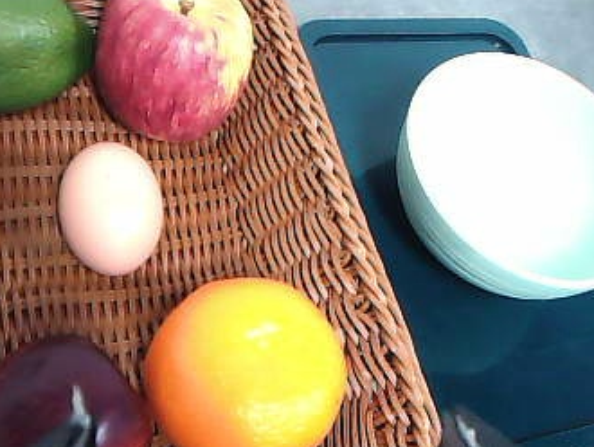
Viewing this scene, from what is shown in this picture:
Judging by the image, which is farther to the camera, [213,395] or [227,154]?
[227,154]

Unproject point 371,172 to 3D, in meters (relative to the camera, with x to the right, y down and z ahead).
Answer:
(0.041, -0.028, 0.452)

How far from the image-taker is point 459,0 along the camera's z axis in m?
0.551

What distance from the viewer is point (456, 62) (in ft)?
1.406

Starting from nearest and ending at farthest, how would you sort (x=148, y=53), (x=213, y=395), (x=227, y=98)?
(x=213, y=395) → (x=148, y=53) → (x=227, y=98)

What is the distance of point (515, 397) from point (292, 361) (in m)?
0.161

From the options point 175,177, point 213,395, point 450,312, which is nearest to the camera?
point 213,395

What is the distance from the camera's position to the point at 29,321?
33.8cm

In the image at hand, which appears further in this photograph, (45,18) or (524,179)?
(524,179)

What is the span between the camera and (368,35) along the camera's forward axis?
496mm

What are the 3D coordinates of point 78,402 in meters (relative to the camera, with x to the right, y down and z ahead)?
(-0.072, 0.059, 0.267)

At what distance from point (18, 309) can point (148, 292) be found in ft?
0.182

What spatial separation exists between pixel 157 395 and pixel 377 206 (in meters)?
0.184

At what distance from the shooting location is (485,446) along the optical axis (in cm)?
11.2

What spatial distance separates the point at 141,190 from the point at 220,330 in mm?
78

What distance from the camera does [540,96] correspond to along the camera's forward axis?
18.04 inches

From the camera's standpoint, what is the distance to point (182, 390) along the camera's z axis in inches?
11.55

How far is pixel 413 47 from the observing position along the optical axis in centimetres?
51.0

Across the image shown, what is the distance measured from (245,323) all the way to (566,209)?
23.4cm

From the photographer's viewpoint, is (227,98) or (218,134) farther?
(218,134)

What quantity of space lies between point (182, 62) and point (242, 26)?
35mm

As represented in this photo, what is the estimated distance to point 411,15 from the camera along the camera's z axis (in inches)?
20.84

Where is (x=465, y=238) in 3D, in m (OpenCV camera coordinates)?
(0.077, 0.007, 0.376)
